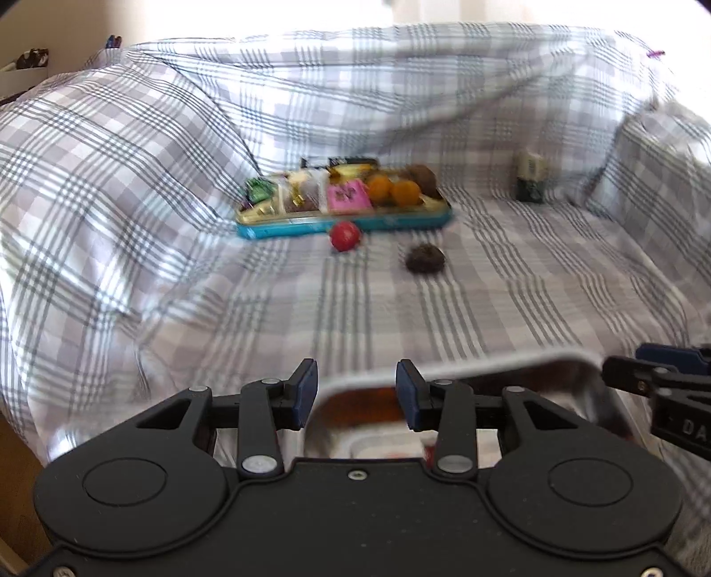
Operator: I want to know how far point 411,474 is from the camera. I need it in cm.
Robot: 5.8 cm
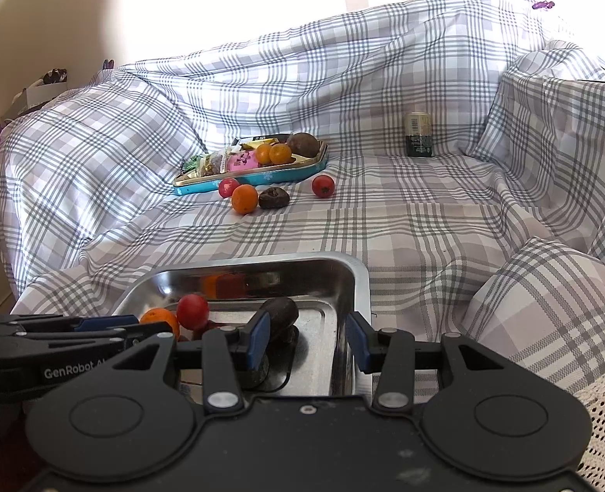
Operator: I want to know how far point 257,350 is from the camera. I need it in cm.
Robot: 9.8 cm
